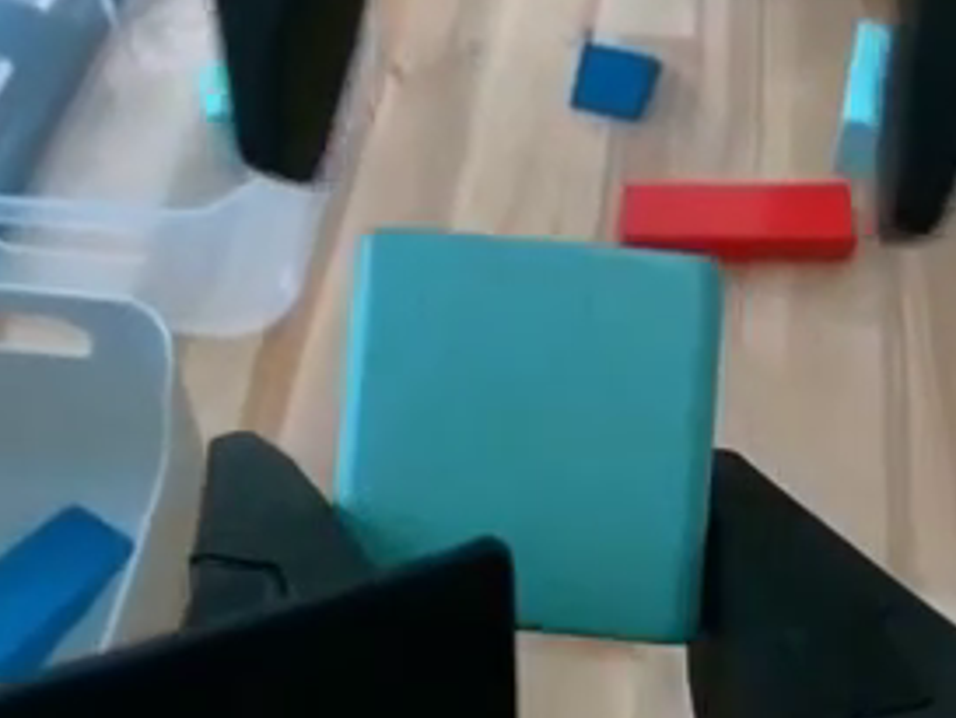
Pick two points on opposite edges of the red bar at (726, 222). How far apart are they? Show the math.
True span ≈ 8.8 cm
Opposite edges: (621, 224), (852, 220)
Span in pixels = √((852 − 621)² + (224 − 220)²) = 231 px
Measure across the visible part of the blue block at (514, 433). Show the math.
True span ≈ 2.9 cm
Opposite edges: (345, 419), (708, 450)
Span in pixels = √((708 − 345)² + (450 − 419)²) = 364 px
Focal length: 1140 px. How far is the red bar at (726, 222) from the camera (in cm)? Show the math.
Depth = focal length × true span / span in pixels = 1140 × 8.8 / 231 = 43.4 cm
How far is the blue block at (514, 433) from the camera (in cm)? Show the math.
Depth = focal length × true span / span in pixels = 1140 × 2.9 / 364 = 9.1 cm
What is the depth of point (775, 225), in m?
0.431
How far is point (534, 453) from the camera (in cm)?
9.1
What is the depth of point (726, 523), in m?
0.092
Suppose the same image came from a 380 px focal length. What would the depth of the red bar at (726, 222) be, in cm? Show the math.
Depth = focal length × true span / span in pixels = 380 × 8.8 / 231 = 14.5 cm
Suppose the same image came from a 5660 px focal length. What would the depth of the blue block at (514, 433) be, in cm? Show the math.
Depth = focal length × true span / span in pixels = 5660 × 2.9 / 364 = 45.1 cm
